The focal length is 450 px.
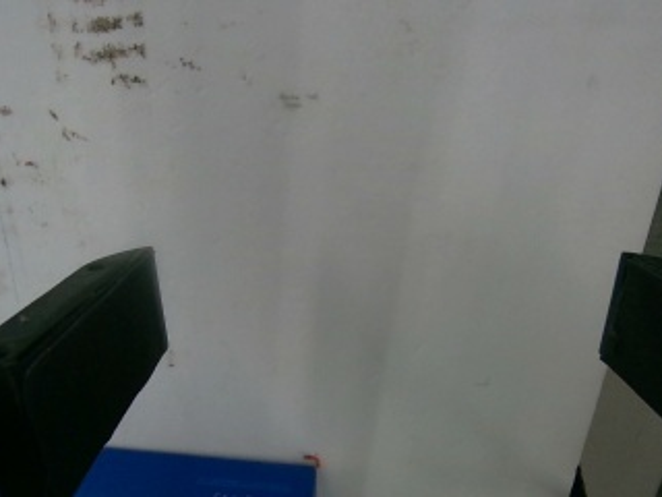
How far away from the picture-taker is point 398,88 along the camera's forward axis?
0.183 metres

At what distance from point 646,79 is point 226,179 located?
7.02 inches

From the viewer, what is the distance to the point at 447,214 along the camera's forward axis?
19.9 cm

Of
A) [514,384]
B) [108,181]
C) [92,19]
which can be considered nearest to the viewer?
[92,19]

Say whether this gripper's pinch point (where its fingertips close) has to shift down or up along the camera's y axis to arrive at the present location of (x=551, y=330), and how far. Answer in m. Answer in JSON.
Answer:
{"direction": "down", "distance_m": 0.032}

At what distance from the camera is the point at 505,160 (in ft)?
0.625

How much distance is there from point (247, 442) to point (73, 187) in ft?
0.514

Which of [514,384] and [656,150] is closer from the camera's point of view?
[656,150]

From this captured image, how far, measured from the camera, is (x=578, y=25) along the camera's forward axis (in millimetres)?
173

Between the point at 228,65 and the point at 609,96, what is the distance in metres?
0.156

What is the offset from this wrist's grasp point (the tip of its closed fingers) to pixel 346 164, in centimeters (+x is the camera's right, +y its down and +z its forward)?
(-0.5, -4.4, 8.1)

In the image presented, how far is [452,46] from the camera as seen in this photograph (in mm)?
177

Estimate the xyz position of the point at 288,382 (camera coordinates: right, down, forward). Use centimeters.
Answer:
(-2.2, 6.9, 23.2)

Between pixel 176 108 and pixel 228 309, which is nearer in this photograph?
pixel 176 108

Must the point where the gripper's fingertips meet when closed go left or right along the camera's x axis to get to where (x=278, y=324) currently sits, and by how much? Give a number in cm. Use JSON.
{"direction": "left", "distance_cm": 3.7}

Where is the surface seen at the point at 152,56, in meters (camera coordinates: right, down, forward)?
(-0.073, -0.078, 0.184)

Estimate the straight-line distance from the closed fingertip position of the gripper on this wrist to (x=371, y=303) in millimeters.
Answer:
104

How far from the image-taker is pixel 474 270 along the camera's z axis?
207mm

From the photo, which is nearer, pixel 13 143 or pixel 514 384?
pixel 13 143

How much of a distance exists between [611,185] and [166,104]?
0.636 feet

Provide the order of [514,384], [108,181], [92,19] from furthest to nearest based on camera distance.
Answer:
[514,384]
[108,181]
[92,19]

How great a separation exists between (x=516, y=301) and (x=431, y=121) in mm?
94

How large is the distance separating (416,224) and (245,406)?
132 mm

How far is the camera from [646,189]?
19.1 cm

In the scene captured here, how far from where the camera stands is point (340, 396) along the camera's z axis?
0.233 meters

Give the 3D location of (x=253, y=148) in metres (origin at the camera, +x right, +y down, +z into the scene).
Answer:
(-0.033, -0.043, 0.194)

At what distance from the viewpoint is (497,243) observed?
20.3 cm
